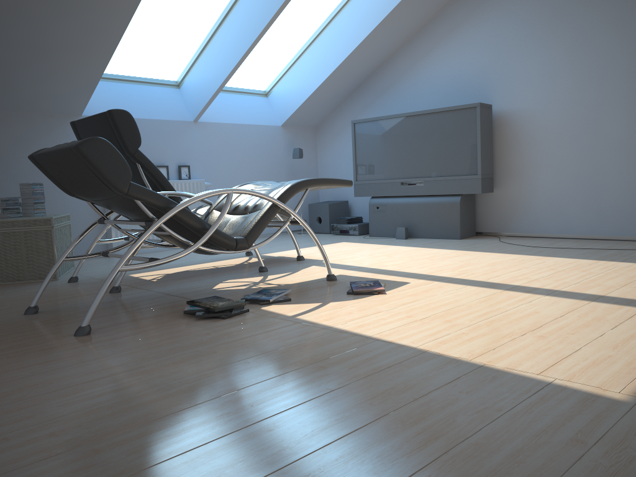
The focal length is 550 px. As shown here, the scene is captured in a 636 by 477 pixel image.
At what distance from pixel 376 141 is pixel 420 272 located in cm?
303

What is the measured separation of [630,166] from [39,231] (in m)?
5.24

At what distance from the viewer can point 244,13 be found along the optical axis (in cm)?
574

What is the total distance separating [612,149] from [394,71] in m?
2.82

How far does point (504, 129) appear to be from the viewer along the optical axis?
6011 millimetres

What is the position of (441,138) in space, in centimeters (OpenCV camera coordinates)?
(136, -111, 609)

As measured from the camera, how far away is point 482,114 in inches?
228

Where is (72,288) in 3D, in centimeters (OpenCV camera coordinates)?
(-178, 36, 401)

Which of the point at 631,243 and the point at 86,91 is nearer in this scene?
the point at 631,243

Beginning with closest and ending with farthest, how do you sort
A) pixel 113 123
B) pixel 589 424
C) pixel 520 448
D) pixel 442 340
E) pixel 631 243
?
1. pixel 520 448
2. pixel 589 424
3. pixel 442 340
4. pixel 113 123
5. pixel 631 243

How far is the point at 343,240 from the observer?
657 cm

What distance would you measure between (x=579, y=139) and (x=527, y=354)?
4.12m

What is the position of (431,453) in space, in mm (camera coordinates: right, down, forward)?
(278, 525, 1343)

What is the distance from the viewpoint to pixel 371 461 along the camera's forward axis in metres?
1.32

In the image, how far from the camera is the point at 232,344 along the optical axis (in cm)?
237

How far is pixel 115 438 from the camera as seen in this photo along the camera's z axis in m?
1.51

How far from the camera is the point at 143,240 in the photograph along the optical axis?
2840 millimetres

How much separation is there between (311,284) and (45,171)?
1.76m

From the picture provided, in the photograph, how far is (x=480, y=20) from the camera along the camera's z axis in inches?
239

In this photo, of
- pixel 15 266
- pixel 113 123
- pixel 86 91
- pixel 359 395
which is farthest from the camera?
pixel 86 91

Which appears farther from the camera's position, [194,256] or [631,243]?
[194,256]

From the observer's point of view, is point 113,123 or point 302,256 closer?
point 113,123

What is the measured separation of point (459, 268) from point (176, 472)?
10.3 feet
